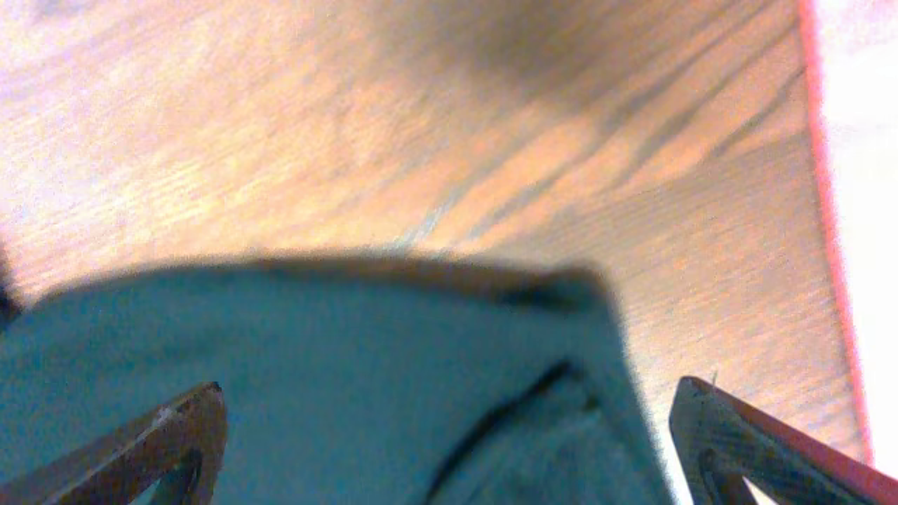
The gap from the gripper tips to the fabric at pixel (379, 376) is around 17.6 cm.
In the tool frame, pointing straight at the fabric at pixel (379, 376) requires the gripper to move down.
